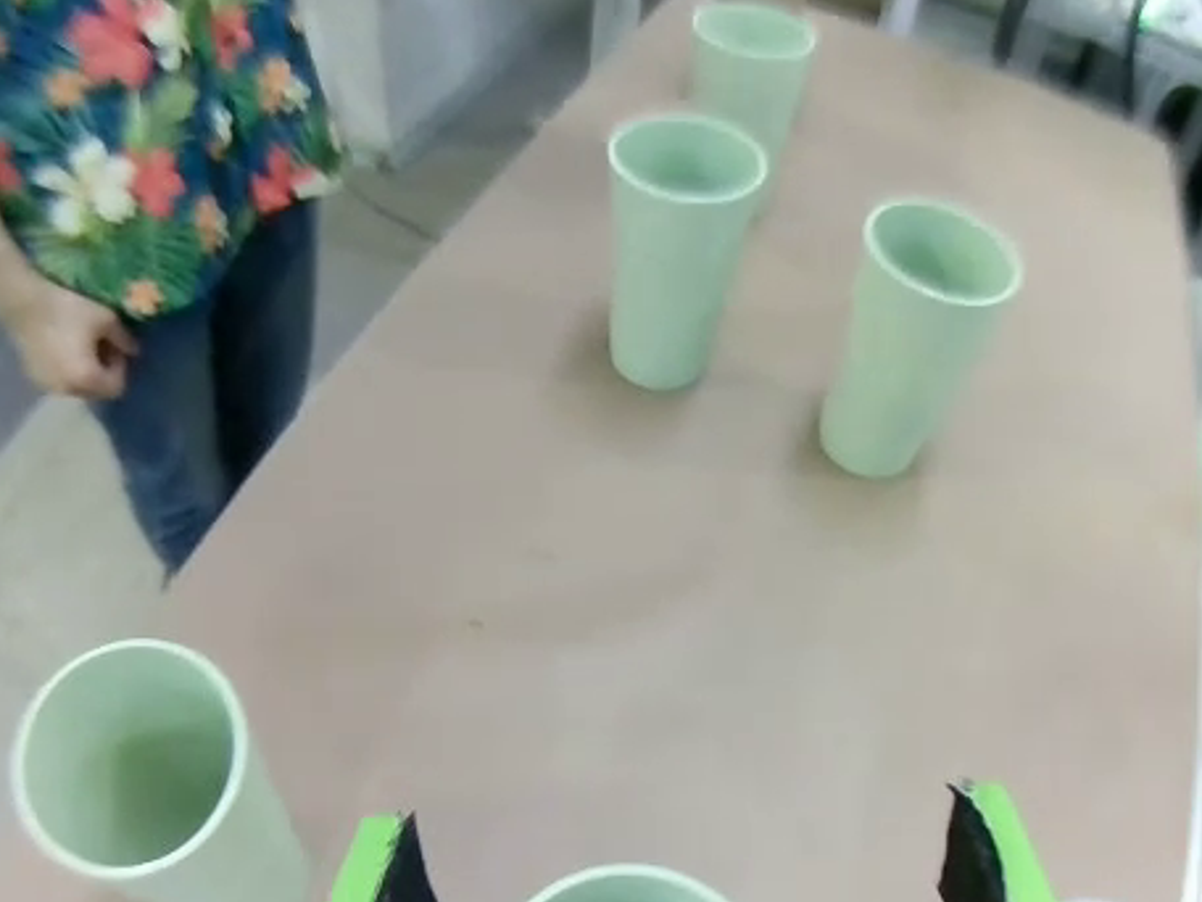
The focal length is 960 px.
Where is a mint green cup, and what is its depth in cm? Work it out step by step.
Pixel: (657, 238)
Edge pixels: (615, 251), (739, 251)
Apparent size = 739 - 615 = 124 px
True size ≈ 7.1 cm
Distance = focal length · true size / apparent size = 960 · 7.1 / 124 = 55.0 cm
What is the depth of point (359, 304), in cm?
199.7
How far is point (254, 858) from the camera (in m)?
0.34
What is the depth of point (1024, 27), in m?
1.68
